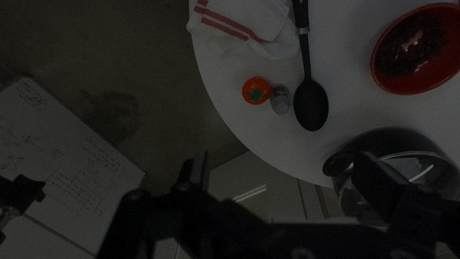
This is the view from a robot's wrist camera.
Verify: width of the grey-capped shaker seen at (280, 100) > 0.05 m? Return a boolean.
false

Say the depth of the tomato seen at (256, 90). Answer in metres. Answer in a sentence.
The camera is 0.537 m from the tomato seen at (256, 90).

